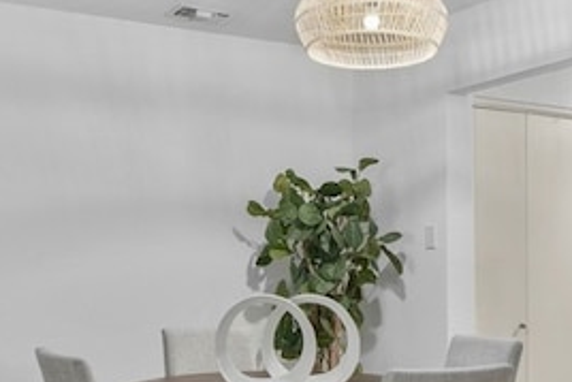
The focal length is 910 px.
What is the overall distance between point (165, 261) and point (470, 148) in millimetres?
1660

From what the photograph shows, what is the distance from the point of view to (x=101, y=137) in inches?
181

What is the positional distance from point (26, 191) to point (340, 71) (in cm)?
192

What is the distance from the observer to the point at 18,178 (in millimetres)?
4365

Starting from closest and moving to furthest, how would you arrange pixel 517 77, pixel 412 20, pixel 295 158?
1. pixel 412 20
2. pixel 517 77
3. pixel 295 158

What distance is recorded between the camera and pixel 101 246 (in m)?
4.55

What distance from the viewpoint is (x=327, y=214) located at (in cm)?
470

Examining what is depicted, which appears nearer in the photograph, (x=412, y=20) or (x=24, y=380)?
(x=412, y=20)

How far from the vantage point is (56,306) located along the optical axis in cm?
439

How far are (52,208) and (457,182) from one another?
78.1 inches

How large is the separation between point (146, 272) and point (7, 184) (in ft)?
2.66

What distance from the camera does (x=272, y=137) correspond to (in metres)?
5.09

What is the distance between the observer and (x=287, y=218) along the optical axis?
182 inches

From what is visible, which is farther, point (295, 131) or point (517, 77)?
point (295, 131)

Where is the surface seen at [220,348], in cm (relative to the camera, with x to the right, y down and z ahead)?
(-22, 53, 301)

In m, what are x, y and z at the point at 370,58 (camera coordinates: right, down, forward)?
(0.31, -0.48, 3.37)

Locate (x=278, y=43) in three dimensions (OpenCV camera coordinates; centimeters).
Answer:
(-4, -81, 516)

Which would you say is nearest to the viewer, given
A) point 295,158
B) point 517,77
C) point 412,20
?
point 412,20

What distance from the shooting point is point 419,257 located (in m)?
4.65

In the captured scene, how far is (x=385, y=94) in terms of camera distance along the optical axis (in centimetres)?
504

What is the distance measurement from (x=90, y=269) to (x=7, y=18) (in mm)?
1255

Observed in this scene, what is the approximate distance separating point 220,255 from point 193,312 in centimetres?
35

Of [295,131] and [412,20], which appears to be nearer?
[412,20]
